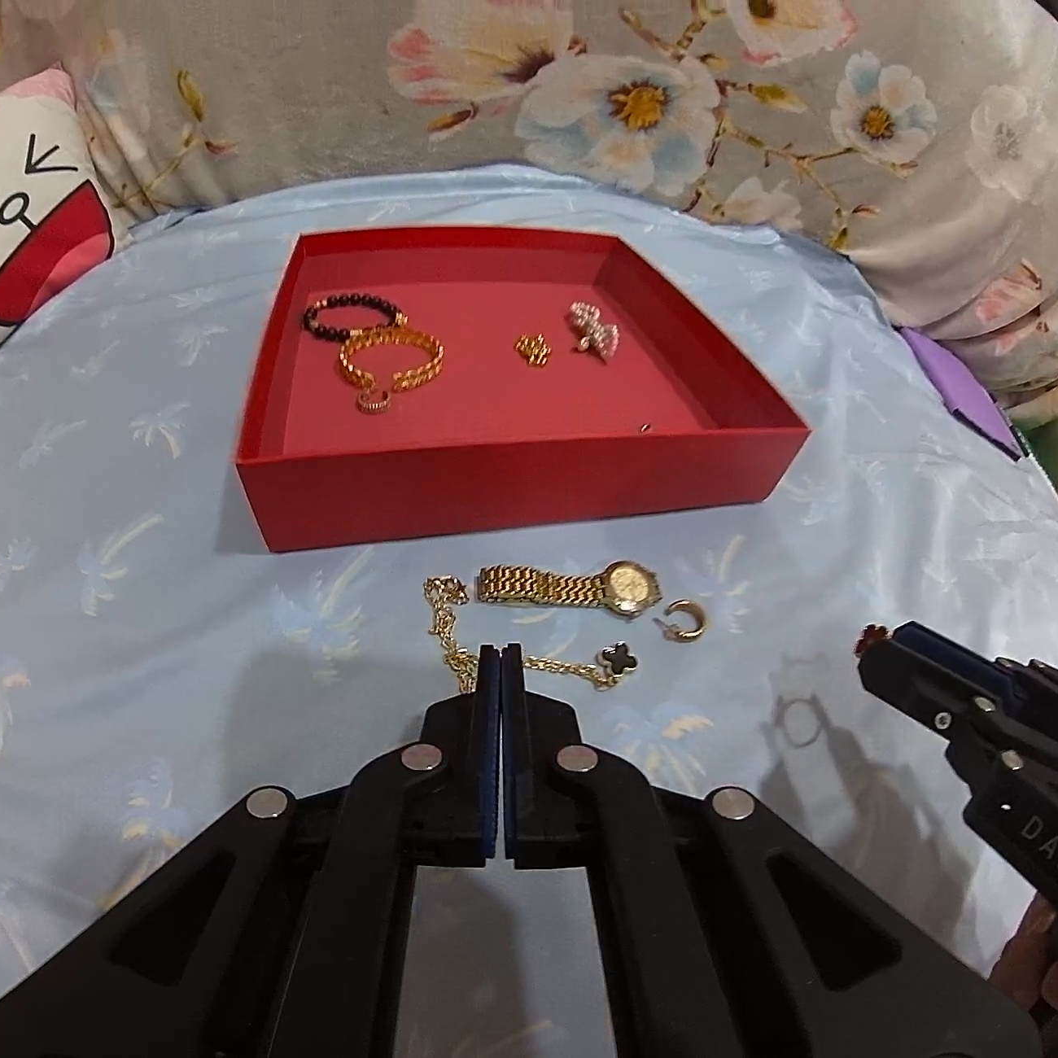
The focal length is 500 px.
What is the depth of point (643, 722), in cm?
15.9
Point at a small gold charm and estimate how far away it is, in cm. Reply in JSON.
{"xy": [533, 347], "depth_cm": 29.1}
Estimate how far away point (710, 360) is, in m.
0.26
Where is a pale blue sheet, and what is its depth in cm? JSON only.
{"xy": [81, 652], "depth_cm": 14.0}
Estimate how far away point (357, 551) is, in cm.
18.8
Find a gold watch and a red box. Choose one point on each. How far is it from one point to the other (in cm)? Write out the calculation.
Gold watch: pixel (623, 589), depth ~ 18.6 cm
Red box: pixel (501, 442), depth ~ 16.4 cm
Difference in the image plane ~ 7.0 cm
Depth difference = 18.6 - 16.4 = 2.2 cm
Distance = sqrt(difference in the image plane**2 + depth difference**2) = sqrt(7.0**2 + 2.2**2) = 7.3 cm
